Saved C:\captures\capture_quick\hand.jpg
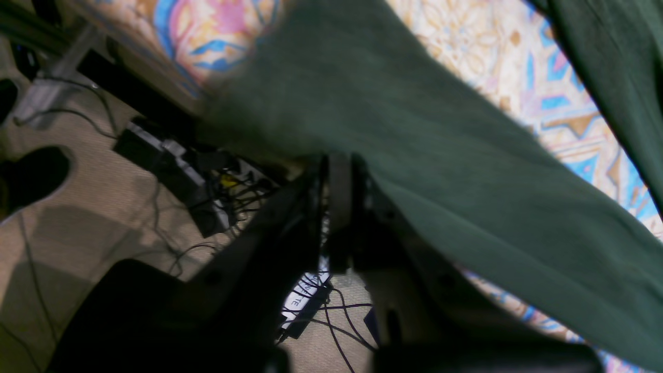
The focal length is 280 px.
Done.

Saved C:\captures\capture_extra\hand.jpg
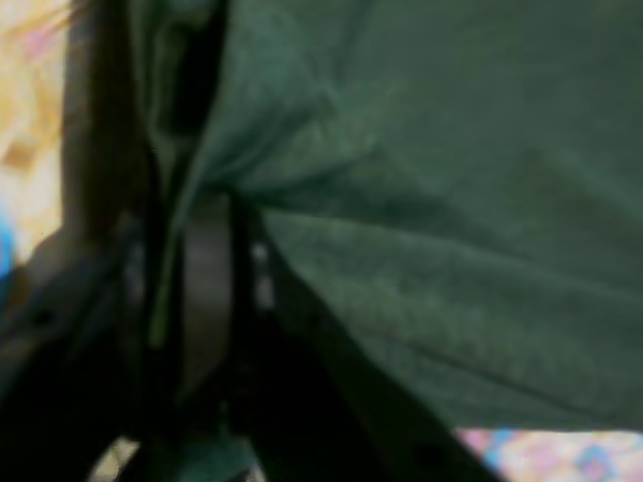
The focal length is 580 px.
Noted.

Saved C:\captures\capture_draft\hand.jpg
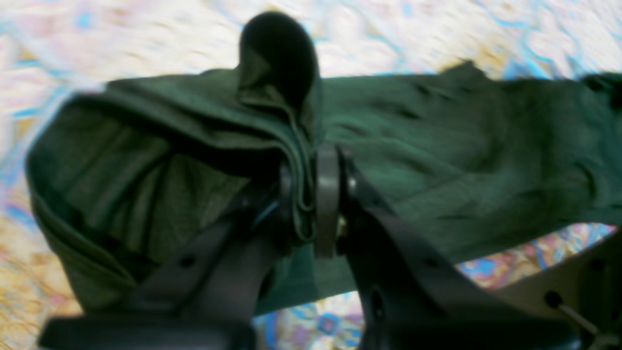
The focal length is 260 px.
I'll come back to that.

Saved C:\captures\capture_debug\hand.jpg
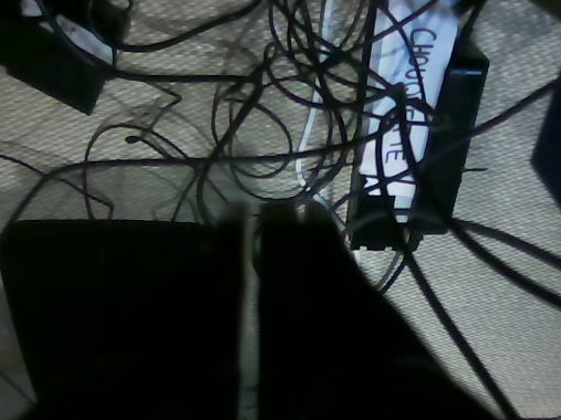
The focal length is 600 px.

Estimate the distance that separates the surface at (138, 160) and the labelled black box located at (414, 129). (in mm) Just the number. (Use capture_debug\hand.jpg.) 312
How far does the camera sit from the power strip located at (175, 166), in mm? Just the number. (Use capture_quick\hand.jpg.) 726
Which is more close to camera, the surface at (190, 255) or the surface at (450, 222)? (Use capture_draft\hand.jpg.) surface at (190, 255)
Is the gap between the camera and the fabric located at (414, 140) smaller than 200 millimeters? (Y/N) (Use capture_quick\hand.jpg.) Y
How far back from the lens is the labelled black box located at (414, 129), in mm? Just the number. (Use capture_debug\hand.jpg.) 647
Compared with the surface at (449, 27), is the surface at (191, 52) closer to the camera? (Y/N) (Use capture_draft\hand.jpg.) Y
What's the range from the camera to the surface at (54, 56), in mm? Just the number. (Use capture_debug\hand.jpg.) 607
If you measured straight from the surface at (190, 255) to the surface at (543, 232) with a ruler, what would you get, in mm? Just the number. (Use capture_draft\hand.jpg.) 281
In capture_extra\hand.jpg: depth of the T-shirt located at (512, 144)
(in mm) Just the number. 171
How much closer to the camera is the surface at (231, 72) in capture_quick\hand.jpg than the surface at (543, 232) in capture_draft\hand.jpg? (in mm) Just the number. 110
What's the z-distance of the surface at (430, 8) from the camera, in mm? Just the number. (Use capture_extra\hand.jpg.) 158
